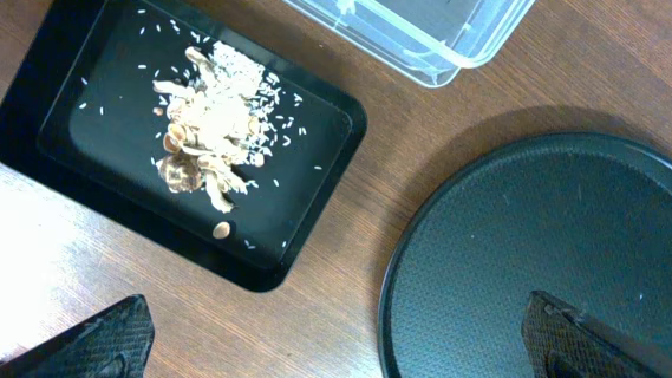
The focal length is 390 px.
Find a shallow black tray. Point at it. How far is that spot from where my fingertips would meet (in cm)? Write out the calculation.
Where the fingertips would meet: at (338, 315), depth ≈ 9.5 cm
Shallow black tray: at (34, 118), depth ≈ 34.2 cm
Ahead = object depth - fingertip depth = 34.2 - 9.5 = 24.7 cm
Right of the fingertips ≈ -27.6 cm
Down from the fingertips ≈ -8.9 cm
Straight-line distance = sqrt(ahead^2 + right^2 + down^2) = sqrt(24.7^2 + (-27.6)^2 + (-8.9)^2) = 38.1 cm
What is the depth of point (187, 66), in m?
0.352
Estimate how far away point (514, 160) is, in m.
0.371
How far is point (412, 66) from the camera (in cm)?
36.1
